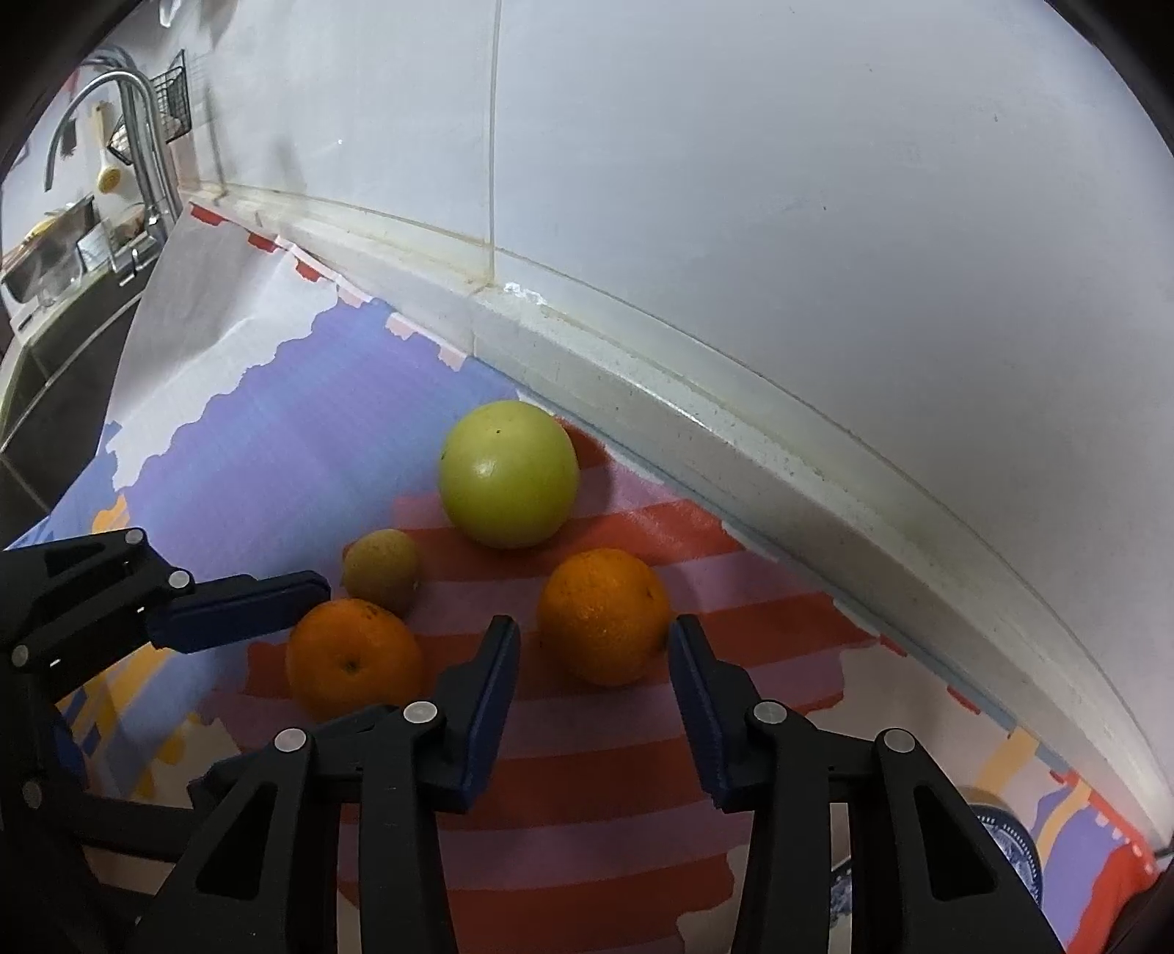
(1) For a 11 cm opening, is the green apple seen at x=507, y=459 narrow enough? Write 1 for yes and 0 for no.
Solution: 1
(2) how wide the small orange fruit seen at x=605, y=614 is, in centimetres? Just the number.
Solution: 3.6
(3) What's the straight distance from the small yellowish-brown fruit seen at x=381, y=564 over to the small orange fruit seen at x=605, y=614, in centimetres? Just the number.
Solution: 6.9
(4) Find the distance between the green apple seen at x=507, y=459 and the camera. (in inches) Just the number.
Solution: 5.2
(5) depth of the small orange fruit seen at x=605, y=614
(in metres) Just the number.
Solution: 0.116
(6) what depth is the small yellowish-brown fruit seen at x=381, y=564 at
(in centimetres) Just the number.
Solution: 12.6
